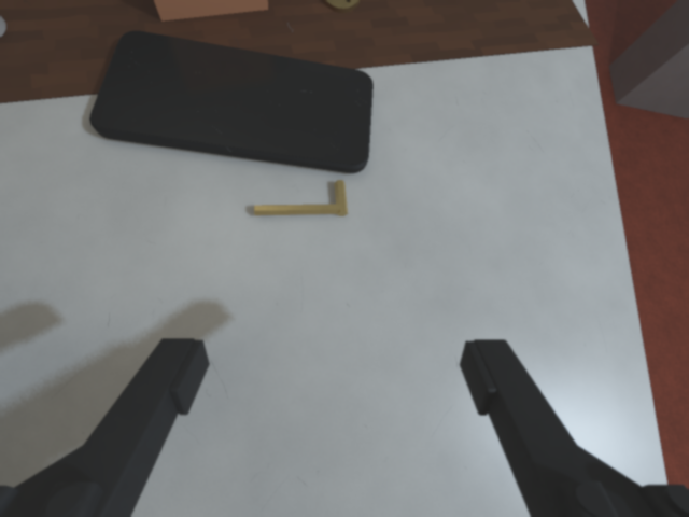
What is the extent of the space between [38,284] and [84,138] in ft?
0.273

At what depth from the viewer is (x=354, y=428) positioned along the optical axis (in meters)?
0.161

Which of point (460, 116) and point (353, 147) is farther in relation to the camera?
point (460, 116)

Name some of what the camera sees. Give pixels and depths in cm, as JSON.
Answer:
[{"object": "hex key", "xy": [309, 209], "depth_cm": 18.7}, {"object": "phone", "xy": [235, 103], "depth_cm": 19.7}]

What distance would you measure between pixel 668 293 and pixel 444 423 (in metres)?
1.466

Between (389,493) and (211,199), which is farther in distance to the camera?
(211,199)

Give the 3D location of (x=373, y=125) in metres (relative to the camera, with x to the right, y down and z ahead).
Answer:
(0.018, -0.086, 0.217)

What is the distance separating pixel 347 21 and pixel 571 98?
0.570ft

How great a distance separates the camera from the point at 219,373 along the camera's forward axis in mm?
160

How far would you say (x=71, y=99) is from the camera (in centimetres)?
19.3

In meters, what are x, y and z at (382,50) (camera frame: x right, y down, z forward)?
(0.027, -0.146, 0.237)

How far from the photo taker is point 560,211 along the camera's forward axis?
217 millimetres

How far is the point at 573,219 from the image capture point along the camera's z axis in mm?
217

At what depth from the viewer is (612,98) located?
1428 mm

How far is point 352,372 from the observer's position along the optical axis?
0.169 meters

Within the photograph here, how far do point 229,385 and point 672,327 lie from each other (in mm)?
1514

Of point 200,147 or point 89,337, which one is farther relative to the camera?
point 200,147

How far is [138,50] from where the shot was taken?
0.199 m
